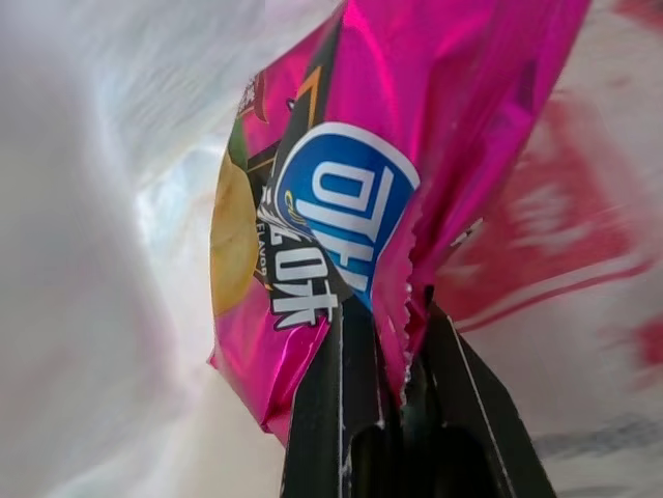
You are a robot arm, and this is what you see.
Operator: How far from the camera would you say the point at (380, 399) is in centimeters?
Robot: About 6.1 centimetres.
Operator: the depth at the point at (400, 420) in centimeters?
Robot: 6.4 centimetres.
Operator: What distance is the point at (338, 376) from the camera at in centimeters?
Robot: Somewhere near 6.3 centimetres.
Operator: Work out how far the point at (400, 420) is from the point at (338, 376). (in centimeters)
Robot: About 1.3 centimetres, straight-line.
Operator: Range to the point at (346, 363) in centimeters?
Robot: Close to 6.4 centimetres.
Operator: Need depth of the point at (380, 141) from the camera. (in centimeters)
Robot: Roughly 6.3 centimetres.
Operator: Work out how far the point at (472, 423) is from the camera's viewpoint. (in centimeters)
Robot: It's 6.0 centimetres away.
